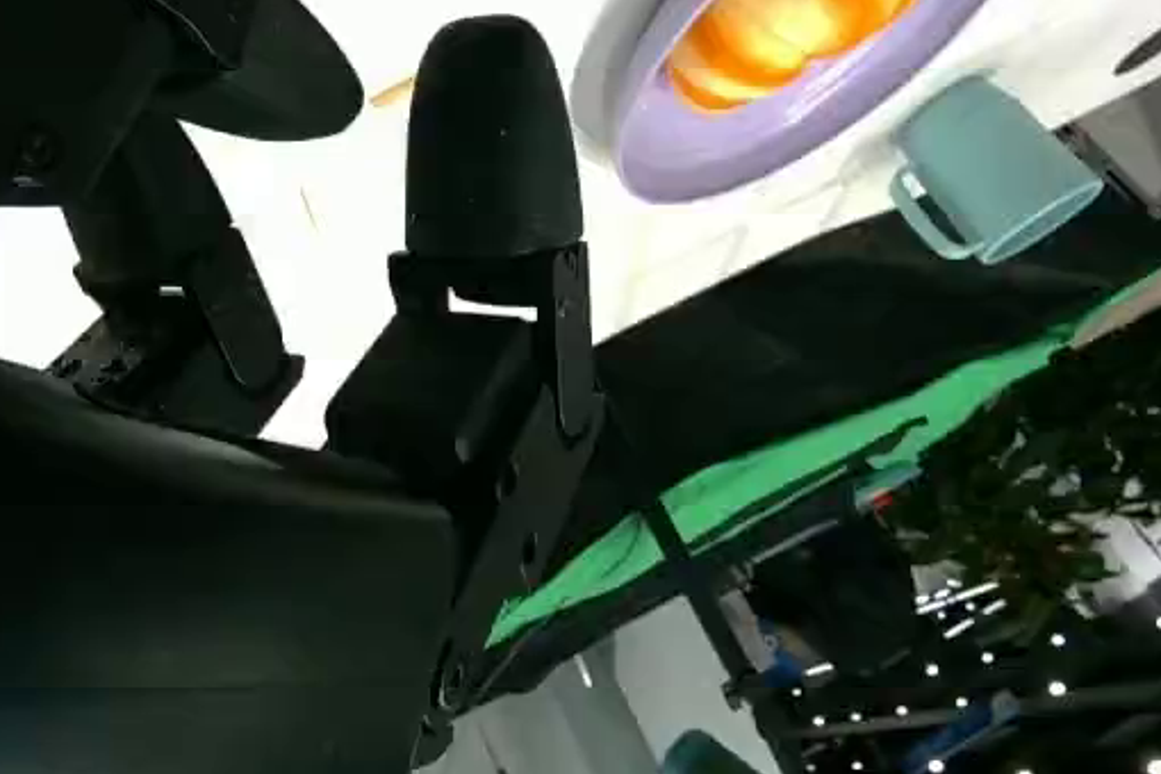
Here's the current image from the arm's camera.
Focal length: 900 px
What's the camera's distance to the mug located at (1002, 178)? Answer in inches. 20.5 in
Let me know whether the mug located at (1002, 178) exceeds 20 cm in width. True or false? false
